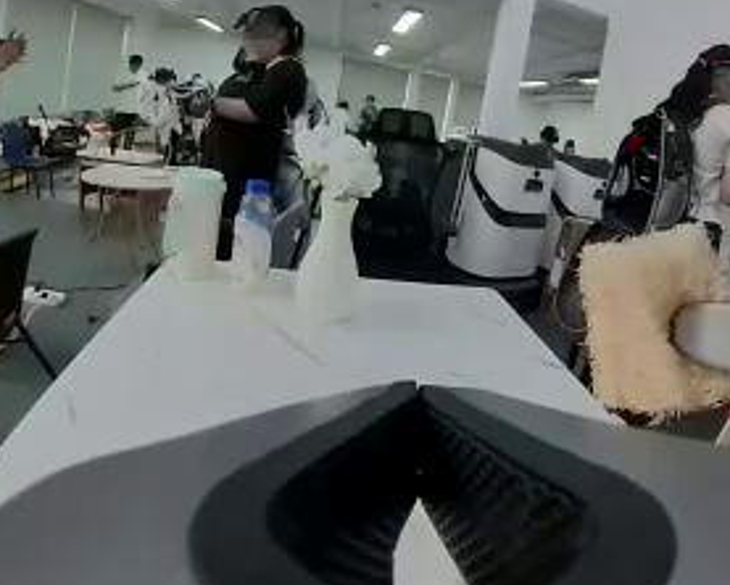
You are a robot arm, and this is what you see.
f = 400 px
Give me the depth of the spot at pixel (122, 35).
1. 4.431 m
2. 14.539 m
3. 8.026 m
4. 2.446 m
1. 4.431 m

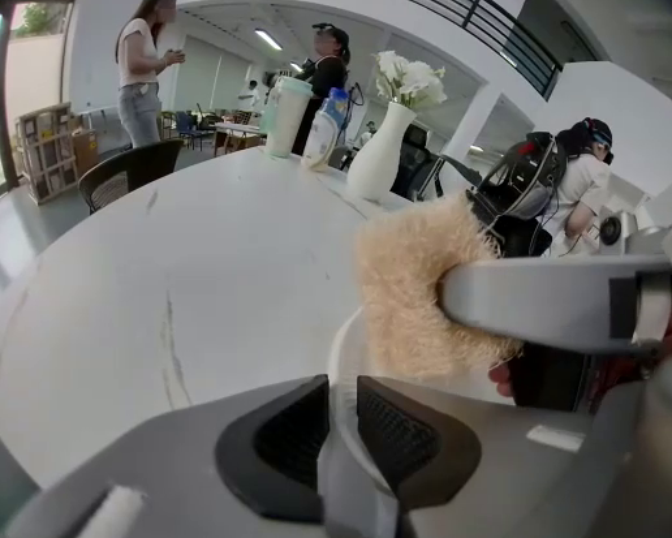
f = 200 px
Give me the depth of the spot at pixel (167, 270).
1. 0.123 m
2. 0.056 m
1. 0.123 m

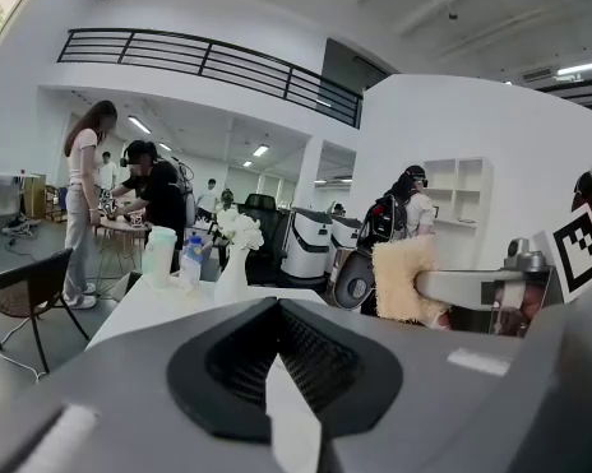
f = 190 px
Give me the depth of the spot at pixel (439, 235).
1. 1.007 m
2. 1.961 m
2. 1.961 m

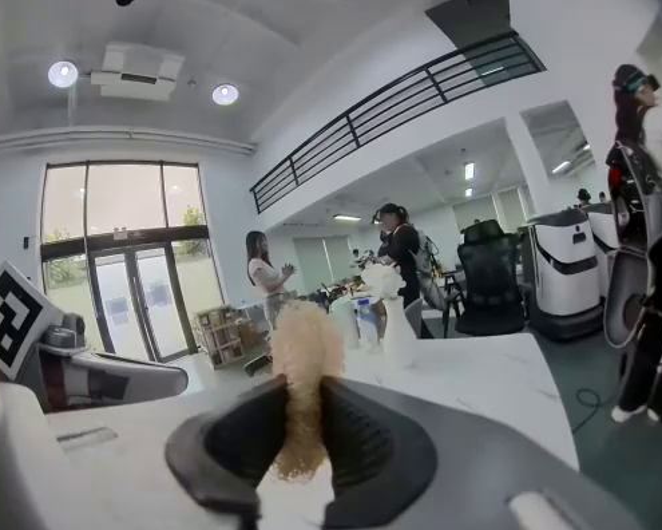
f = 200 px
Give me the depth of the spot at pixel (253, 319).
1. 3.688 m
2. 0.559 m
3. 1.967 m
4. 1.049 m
1. 3.688 m

